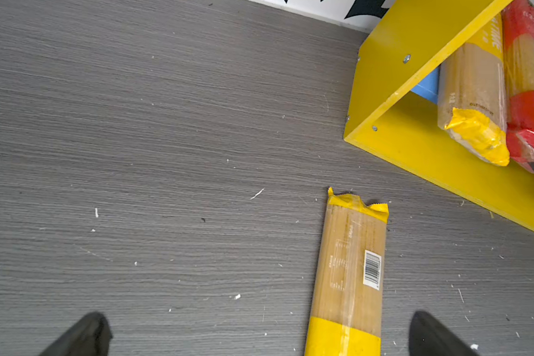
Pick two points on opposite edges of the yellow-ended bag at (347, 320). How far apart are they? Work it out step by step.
Real span ≈ 8.1 cm
Opposite edges: (310, 316), (381, 324)
Apparent span = sqrt((381 - 310)^2 + (324 - 316)^2) = 71 px
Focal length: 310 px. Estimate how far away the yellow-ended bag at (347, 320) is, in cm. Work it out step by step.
Depth = focal length * real span / apparent span = 310 * 8.1 / 71 = 35.4 cm
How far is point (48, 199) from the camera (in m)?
0.330
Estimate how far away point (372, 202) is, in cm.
44.8
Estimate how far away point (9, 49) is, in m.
0.385
